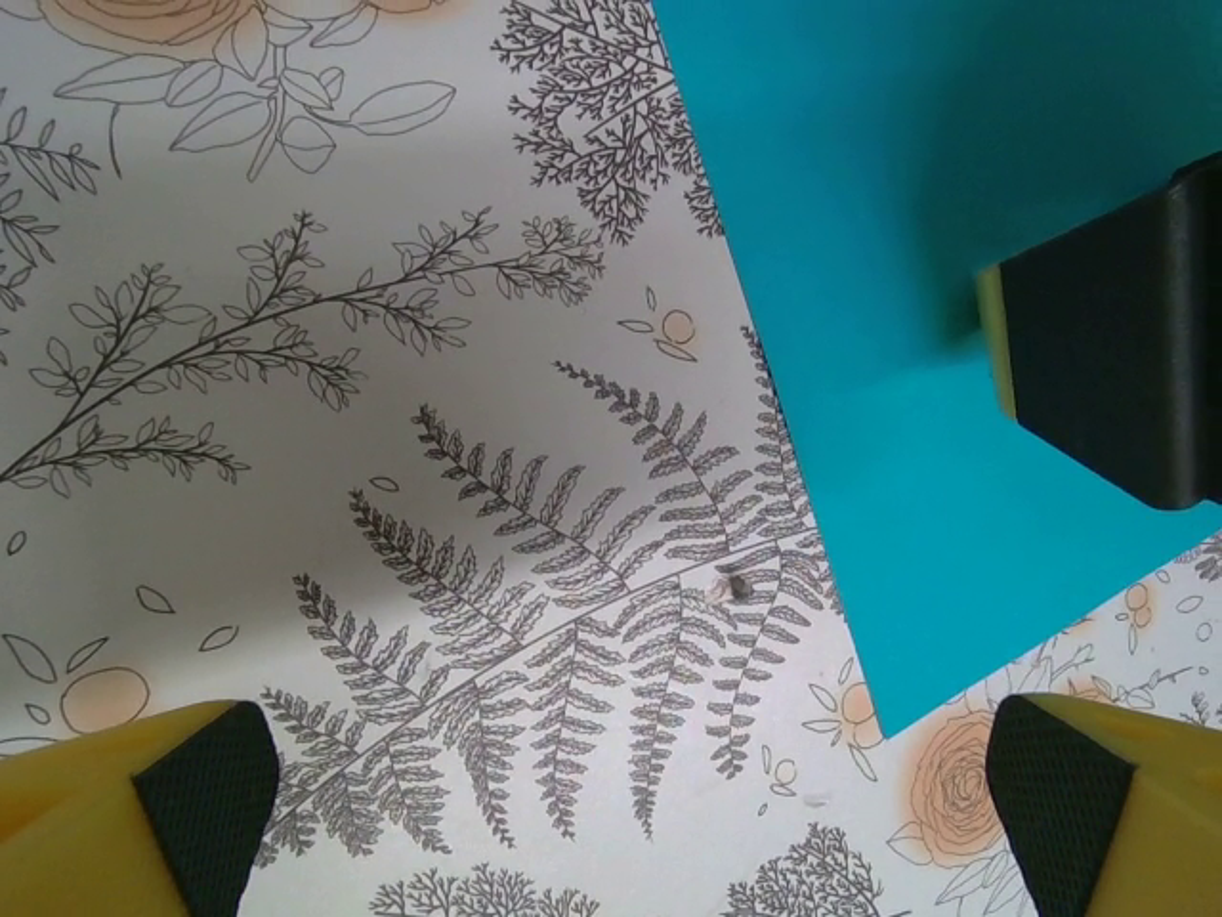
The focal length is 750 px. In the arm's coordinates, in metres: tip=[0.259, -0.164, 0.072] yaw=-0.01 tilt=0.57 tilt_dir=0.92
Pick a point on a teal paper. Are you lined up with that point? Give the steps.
Teal paper: pixel (892, 144)
Where the gripper would land: (522, 631)
Offset right in the picture ≈ 0.091 m
Offset up in the picture ≈ 0.109 m
Picture right, in the arm's axes = (cos(yaw), sin(yaw)) = (cos(-0.01), sin(-0.01)) = (1.000, -0.010)
Picture up, in the arm's axes = (-sin(yaw), cos(yaw)) = (0.010, 1.000)
Move = offset right × picture right + offset up × picture up = 0.091 × (1.000, -0.010) + 0.109 × (0.010, 1.000) = (0.092, 0.108) m
New position = tip + move = (0.259, -0.164) + (0.092, 0.108) = (0.351, -0.056) m
Distance to move = √(0.092² + 0.108²) = 0.142 m
Lined up (within 0.02 m)? 0.142 ≥ 0.02, so no
